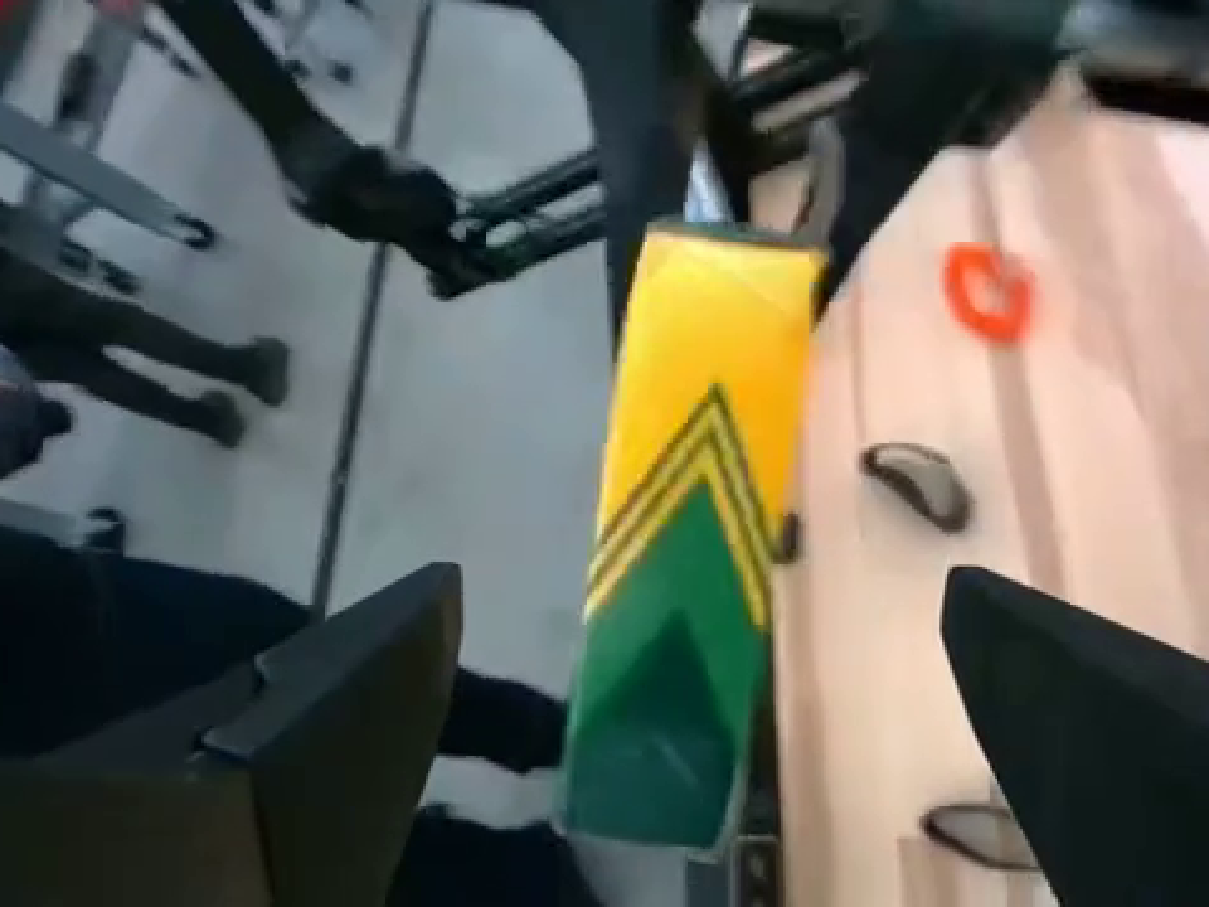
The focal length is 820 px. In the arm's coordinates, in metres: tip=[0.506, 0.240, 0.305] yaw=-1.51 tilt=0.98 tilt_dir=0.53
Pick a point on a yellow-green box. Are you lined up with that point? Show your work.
Yellow-green box: pixel (691, 507)
Where the gripper would land if lowered straight down: (755, 622)
Offset right in the image ~ -0.003 m
Offset up in the image ~ 0.014 m
Image right, in the arm's axes = (cos(yaw), sin(yaw)) = (cos(-1.51), sin(-1.51)) = (0.061, -0.998)
Image up, in the arm's axes = (-sin(yaw), cos(yaw)) = (0.998, 0.061)
Move = offset right * image right + offset up * image up = -0.003 * (0.061, -0.998) + 0.014 * (0.998, 0.061) = (0.014, 0.004) m
Goal = tip + move = (0.506, 0.240) + (0.014, 0.004) = (0.520, 0.244) m
Distance to move = sqrt(0.014**2 + 0.004**2) = 0.015 m
Lined up (within 0.02 m)? 0.015 < 0.02, so yes
